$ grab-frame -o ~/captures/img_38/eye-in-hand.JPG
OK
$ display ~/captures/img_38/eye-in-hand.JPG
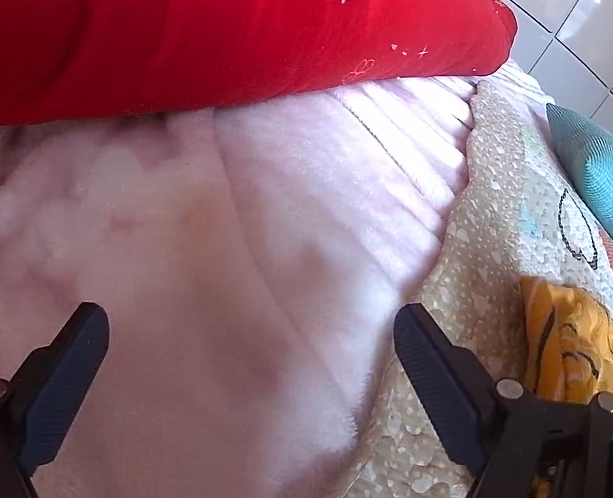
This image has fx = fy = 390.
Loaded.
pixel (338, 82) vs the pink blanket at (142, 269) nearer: the pink blanket at (142, 269)
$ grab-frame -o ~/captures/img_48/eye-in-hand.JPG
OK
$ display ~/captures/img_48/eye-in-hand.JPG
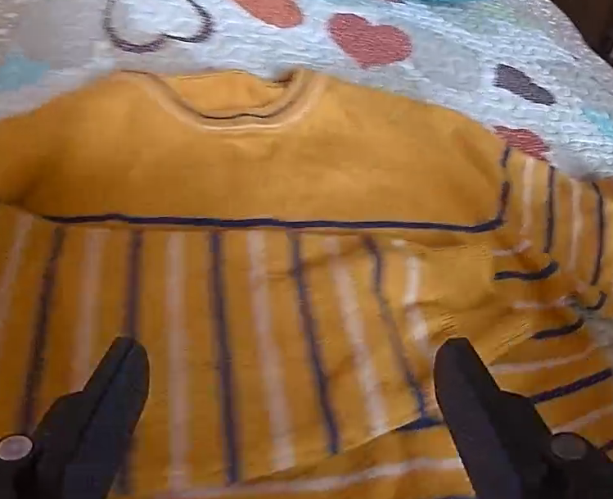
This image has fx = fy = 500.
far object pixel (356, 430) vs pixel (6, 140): pixel (6, 140)
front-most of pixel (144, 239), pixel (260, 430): pixel (260, 430)
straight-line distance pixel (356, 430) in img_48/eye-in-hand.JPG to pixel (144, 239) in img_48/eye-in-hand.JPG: 13.7 cm
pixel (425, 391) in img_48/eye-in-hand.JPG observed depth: 21.7 cm
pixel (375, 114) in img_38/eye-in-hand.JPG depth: 33.9 cm
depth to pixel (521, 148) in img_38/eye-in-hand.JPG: 48.3 cm
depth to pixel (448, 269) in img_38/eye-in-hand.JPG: 25.3 cm
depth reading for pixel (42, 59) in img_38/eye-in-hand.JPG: 11.6 cm
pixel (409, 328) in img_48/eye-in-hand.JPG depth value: 23.6 cm
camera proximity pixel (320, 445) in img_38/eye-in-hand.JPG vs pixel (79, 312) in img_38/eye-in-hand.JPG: pixel (79, 312) in img_38/eye-in-hand.JPG
